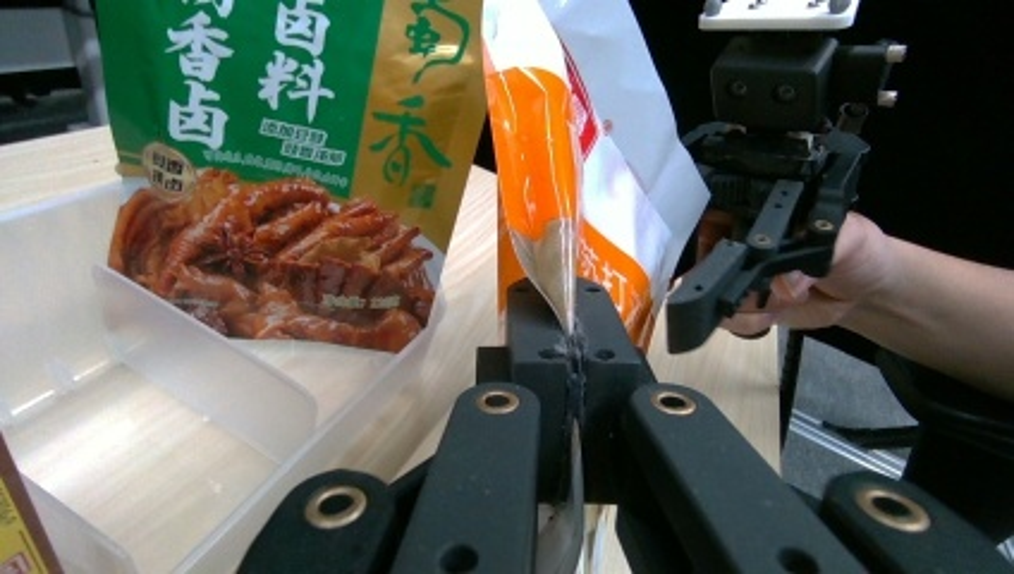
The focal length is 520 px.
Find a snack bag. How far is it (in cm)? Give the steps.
Location: (297, 108)
Opposite edges: (125, 175), (465, 175)
Apparent span = 465 - 125 = 340 px
Actual span ≈ 15.1 cm
Depth = focal length × actual span / apparent span = 520 × 15.1 / 340 = 23.1 cm
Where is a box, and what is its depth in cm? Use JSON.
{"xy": [170, 422], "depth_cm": 24.6}
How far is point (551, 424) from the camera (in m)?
0.082
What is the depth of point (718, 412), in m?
0.070
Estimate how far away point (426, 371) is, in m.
0.316
